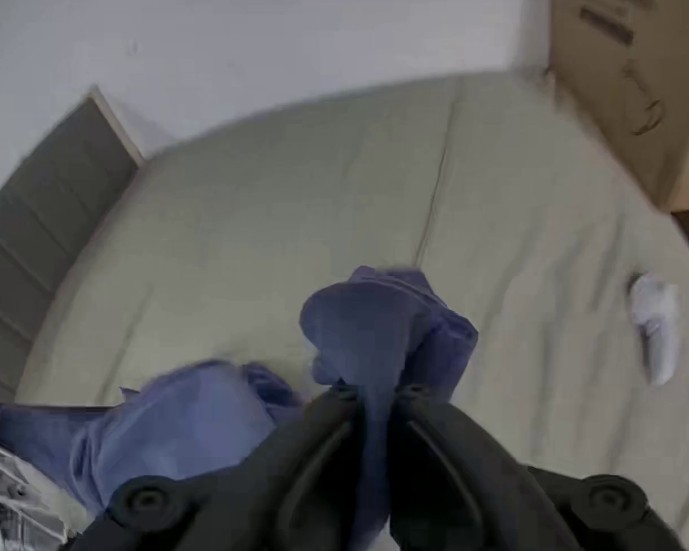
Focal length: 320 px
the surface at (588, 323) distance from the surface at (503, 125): 0.435 m
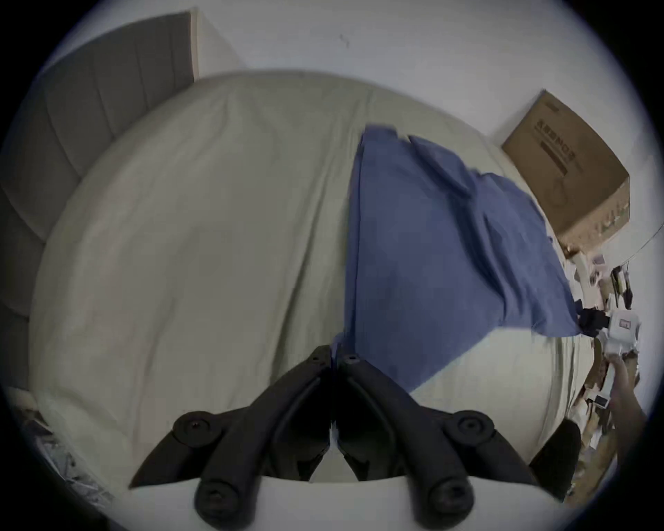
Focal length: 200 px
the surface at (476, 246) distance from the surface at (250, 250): 0.267 m
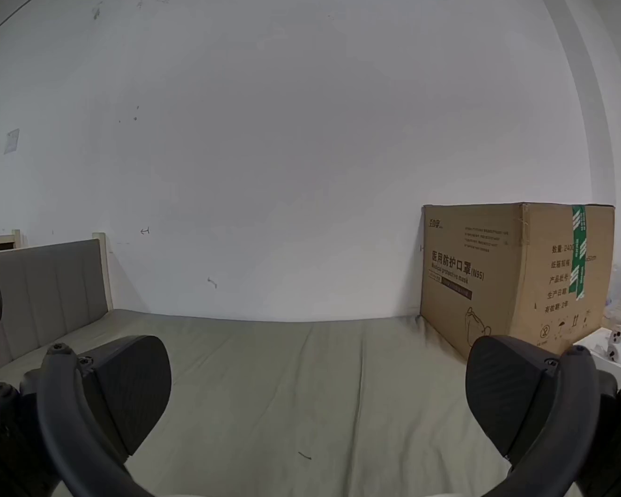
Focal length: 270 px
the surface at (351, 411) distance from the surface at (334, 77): 1.222 m
